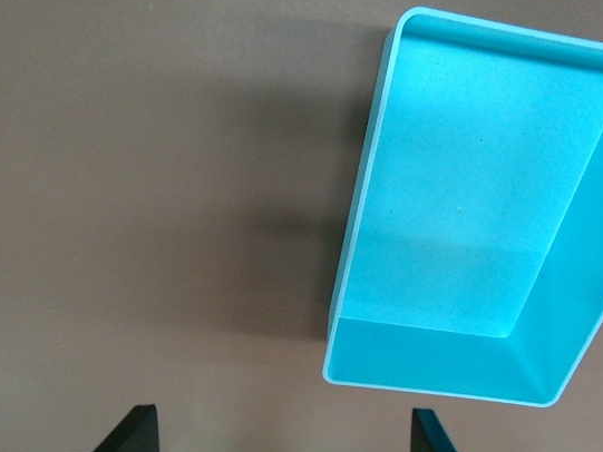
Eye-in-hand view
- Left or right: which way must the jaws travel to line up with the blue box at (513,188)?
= right
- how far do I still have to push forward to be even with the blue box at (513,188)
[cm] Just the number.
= 27.6
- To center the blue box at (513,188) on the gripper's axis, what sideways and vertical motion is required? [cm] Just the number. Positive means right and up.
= (20.9, 10.2)
